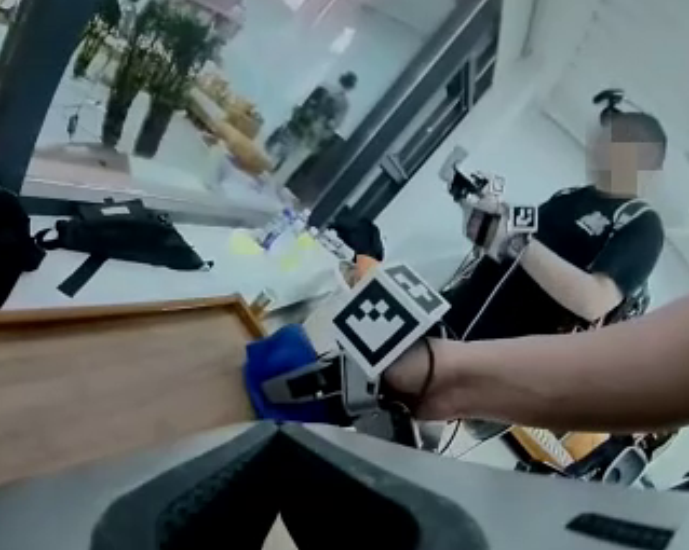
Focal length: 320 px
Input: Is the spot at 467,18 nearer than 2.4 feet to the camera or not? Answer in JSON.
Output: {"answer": false}
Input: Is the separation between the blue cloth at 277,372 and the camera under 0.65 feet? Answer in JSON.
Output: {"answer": false}
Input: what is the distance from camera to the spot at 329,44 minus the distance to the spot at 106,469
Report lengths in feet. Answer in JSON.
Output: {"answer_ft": 3.3}
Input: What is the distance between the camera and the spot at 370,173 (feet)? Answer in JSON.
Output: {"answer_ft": 6.2}
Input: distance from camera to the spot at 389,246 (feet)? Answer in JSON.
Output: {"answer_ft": 8.8}
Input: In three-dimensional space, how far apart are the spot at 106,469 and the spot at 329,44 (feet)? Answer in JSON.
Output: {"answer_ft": 4.4}
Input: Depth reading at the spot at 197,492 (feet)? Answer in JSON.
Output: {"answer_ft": 0.2}
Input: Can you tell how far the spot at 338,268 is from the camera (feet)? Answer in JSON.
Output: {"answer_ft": 5.8}
